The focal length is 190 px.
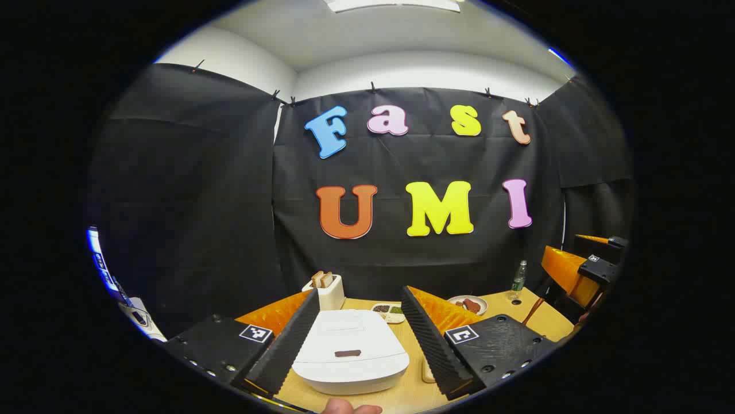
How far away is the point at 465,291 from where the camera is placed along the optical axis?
2.421ft

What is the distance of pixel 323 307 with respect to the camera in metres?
0.56

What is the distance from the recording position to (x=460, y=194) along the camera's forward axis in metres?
0.80

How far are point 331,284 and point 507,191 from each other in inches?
37.74

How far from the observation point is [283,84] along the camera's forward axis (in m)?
1.11

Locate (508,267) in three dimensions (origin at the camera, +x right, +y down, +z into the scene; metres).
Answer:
(0.728, 0.332, 0.684)

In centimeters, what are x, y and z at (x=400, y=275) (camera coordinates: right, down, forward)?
(16.6, 35.3, 82.2)

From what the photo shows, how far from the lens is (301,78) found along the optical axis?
122.5cm

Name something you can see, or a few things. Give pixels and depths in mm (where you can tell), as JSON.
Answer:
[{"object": "bottle", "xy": [518, 278]}, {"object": "wooden desk", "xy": [410, 385]}, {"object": "small divided dish", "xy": [389, 311], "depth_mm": 631}, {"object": "dark button", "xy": [348, 353]}, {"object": "white toaster", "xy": [328, 291], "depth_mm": 587}]

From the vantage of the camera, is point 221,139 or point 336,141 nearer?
point 221,139

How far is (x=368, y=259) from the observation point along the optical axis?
851 millimetres

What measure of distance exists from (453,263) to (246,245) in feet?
3.15

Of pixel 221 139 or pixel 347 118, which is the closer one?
pixel 221 139

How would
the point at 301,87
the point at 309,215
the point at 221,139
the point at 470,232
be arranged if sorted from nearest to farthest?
the point at 221,139, the point at 470,232, the point at 309,215, the point at 301,87

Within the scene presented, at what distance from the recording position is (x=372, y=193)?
876 mm

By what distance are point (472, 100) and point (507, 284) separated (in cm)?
120.8

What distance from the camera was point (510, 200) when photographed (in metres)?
0.71

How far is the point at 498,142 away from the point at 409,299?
1053 mm
